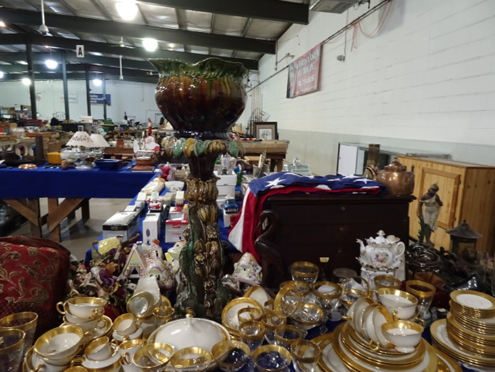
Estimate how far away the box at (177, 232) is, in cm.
172.5
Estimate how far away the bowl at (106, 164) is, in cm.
411.8
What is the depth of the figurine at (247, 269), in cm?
115.8
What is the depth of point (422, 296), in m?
1.00
